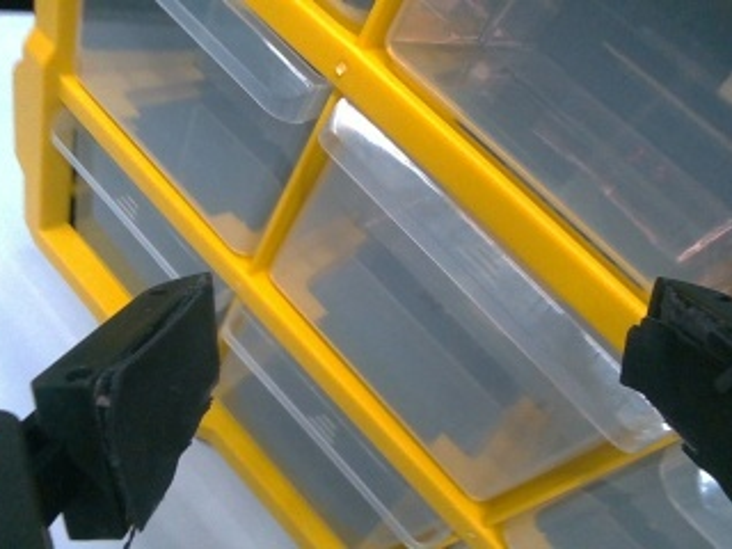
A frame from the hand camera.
The span of the drawer @ 492,374 along its longest direction is one hundred ten millimetres.
Seen from the camera, the drawer @ 492,374 lies at a depth of one hundred forty-five millimetres.
The estimated depth of the organizer @ 364,499 from the camera is two hundred two millimetres.
